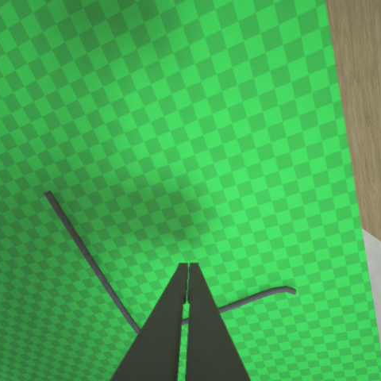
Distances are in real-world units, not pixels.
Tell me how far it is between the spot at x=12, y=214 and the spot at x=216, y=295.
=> 24.3 centimeters
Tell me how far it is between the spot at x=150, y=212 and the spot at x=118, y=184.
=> 4.1 centimeters
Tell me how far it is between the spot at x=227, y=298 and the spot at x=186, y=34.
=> 25.8 centimeters
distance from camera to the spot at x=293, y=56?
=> 13.6 centimeters
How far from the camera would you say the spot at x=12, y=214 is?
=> 22.4 centimeters
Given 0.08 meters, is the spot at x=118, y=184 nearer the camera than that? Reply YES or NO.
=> NO
